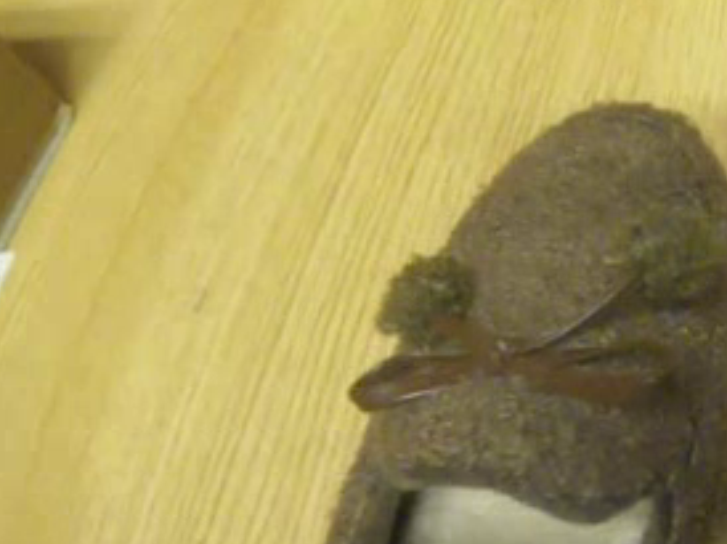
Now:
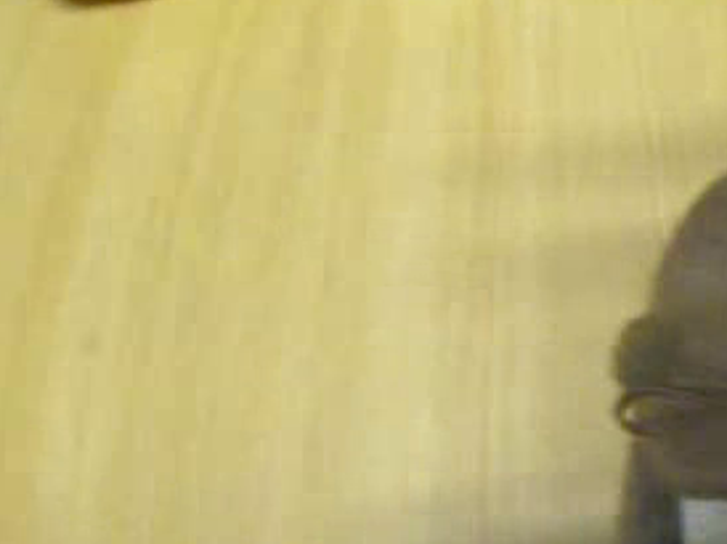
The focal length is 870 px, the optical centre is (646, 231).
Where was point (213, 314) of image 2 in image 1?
[376, 292]
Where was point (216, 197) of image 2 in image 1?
[407, 144]
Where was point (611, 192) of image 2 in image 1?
out of view
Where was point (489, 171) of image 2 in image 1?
out of view
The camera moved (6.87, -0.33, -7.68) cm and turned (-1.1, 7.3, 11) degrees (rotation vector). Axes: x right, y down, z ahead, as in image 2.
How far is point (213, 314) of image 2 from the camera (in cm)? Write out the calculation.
In image 1: (376, 292)
Lens distortion: too large to triangulate
Estimated depth ≈ 34.0 cm
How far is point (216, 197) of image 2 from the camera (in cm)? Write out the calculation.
In image 1: (407, 144)
Lens distortion: too large to triangulate
Estimated depth ≈ 37.0 cm
